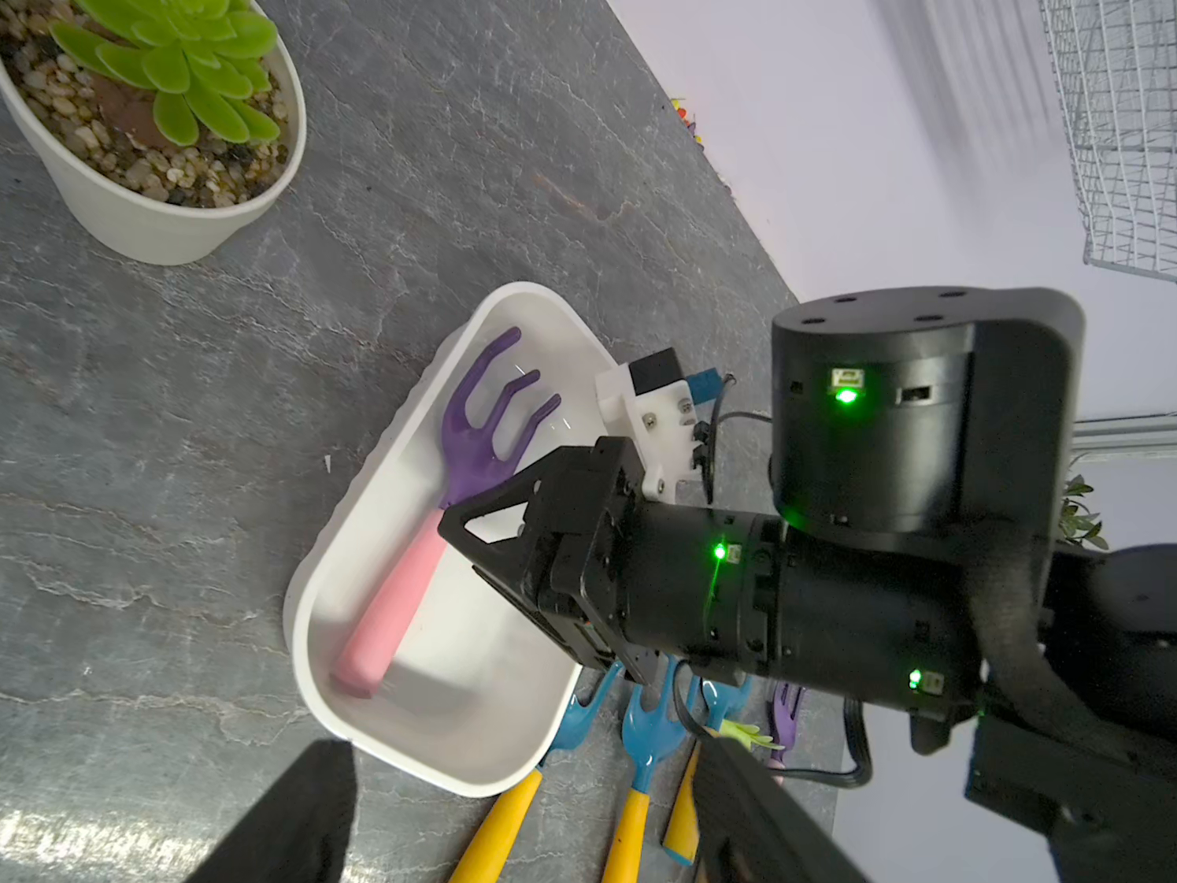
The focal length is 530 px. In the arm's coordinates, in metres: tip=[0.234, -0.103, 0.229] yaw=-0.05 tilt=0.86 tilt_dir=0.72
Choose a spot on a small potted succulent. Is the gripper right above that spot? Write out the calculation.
Small potted succulent: pixel (128, 132)
Where the gripper would land: (516, 766)
Error right in the image ≈ -0.055 m
Error up in the image ≈ 0.162 m
Image right, in the arm's axes = (cos(yaw), sin(yaw)) = (cos(-0.05), sin(-0.05)) = (0.999, -0.050)
Image up, in the arm's axes = (-sin(yaw), cos(yaw)) = (0.050, 0.999)
Move = error right × image right + error up × image up = -0.055 × (0.999, -0.050) + 0.162 × (0.050, 0.999) = (-0.047, 0.165) m
Goal = tip + move = (0.234, -0.103) + (-0.047, 0.165) = (0.187, 0.062) m
Distance to move = √((-0.047)² + 0.165²) = 0.172 m
Lined up (within 0.02 m)? 0.172 ≥ 0.02, so no
